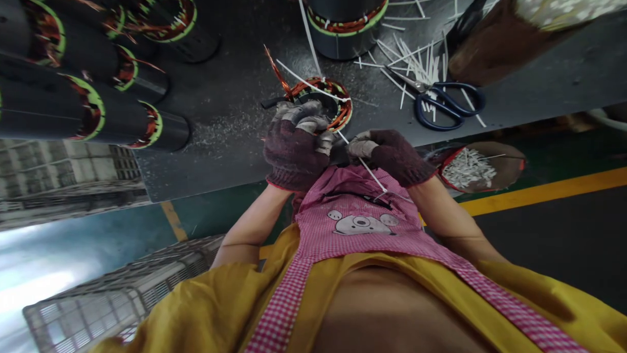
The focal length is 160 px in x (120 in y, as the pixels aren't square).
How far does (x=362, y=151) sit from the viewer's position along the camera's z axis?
8.38 inches

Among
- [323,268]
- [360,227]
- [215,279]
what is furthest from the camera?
[360,227]

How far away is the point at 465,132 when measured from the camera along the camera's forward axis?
0.266m

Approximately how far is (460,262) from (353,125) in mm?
309

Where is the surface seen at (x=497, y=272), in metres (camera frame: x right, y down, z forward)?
(0.208, 0.144, 0.172)

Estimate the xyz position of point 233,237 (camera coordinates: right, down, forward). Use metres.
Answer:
(-0.136, 0.137, 0.282)

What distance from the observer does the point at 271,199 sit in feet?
0.847

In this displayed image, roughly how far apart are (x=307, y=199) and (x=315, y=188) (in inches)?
2.00

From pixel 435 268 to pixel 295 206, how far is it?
1.398 ft

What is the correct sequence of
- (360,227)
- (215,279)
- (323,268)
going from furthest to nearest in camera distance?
(360,227)
(323,268)
(215,279)

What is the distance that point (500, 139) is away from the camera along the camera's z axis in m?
0.690

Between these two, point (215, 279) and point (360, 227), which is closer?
point (215, 279)

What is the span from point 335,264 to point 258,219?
149 millimetres

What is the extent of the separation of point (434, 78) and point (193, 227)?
1888 millimetres

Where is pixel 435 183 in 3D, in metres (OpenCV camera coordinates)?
(0.175, 0.012, 0.221)

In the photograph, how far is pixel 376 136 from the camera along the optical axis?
0.723 feet

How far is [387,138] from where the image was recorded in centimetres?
21.3

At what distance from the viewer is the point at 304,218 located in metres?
0.346

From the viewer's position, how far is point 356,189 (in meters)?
0.466

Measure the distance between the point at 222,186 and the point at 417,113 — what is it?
0.435 metres

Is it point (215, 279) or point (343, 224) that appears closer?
point (215, 279)

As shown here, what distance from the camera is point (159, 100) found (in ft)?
1.201
